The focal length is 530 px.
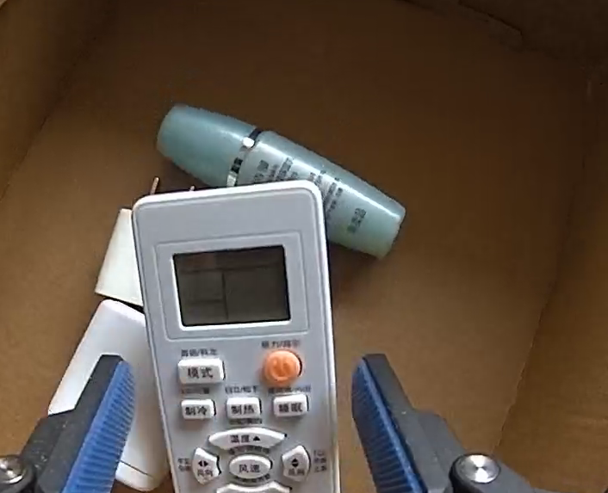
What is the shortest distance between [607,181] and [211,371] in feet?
0.483

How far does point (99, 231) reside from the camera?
18.4 centimetres

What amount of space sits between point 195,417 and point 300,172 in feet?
0.269

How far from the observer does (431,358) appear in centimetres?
18.0

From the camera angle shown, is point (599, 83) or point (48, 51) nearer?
point (48, 51)

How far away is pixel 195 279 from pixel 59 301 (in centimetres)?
8.3

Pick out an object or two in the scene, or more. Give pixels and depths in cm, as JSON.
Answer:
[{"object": "box", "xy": [437, 82], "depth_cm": 20.3}]

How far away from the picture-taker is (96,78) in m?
0.197

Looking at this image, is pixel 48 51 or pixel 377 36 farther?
pixel 377 36

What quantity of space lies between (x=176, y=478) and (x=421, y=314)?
0.099m

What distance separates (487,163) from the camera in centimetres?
19.7

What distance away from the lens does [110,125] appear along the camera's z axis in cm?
19.3

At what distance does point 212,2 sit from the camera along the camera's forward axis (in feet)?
0.680

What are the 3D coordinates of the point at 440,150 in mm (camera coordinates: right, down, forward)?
(53, -36, 197)

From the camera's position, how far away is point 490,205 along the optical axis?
0.193 metres

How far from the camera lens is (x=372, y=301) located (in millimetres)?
183

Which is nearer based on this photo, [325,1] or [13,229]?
[13,229]

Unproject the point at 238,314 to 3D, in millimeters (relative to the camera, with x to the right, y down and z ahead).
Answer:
(-15, 16, 126)
